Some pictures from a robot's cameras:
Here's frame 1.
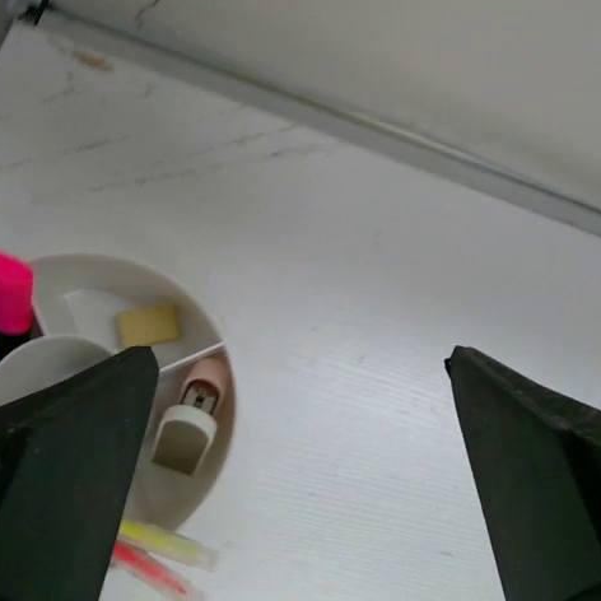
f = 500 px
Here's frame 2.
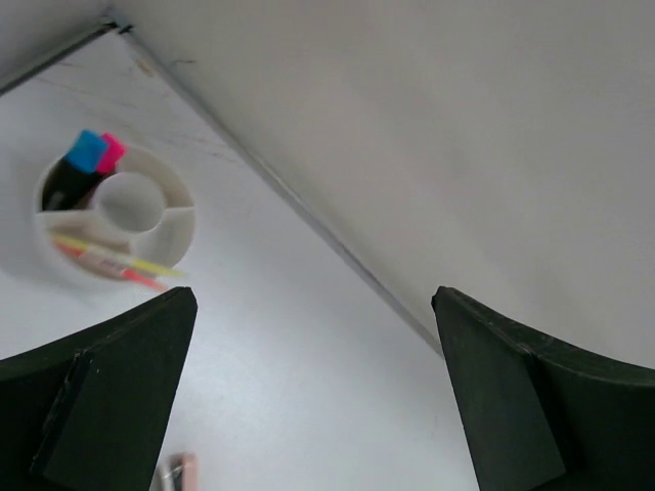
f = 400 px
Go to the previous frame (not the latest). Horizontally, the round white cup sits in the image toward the left.
